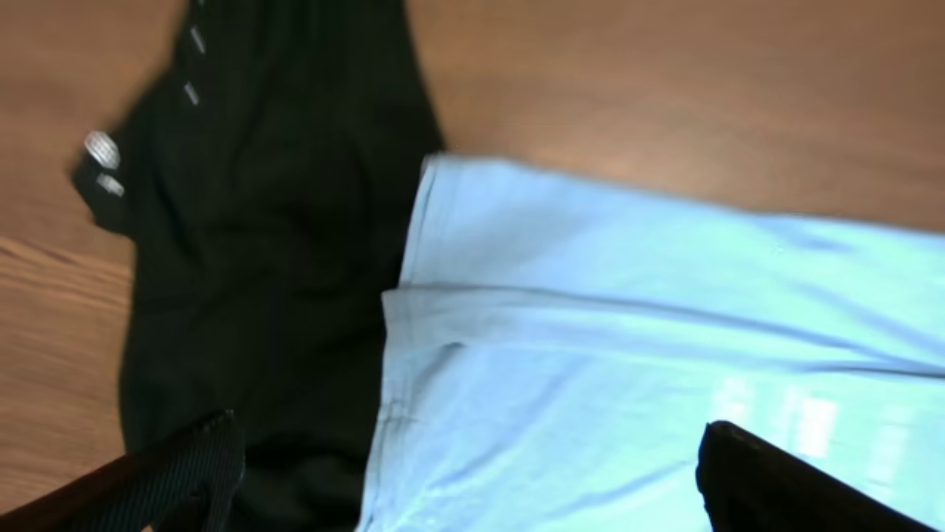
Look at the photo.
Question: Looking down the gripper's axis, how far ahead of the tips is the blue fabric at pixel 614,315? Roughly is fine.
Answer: about 23 cm

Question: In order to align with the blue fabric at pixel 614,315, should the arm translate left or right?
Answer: right

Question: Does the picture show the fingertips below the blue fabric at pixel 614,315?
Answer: yes

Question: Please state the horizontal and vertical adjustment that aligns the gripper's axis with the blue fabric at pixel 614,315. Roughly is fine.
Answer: 10 cm to the right, 12 cm down

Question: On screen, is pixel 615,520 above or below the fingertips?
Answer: below

